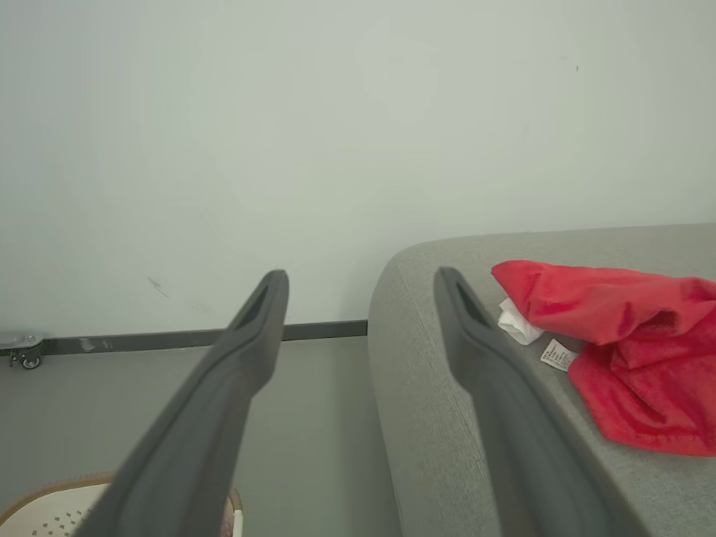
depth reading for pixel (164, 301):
85.6 centimetres
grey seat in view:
yes
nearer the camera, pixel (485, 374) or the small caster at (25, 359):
pixel (485, 374)
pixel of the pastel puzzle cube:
can't see any pastel puzzle cube
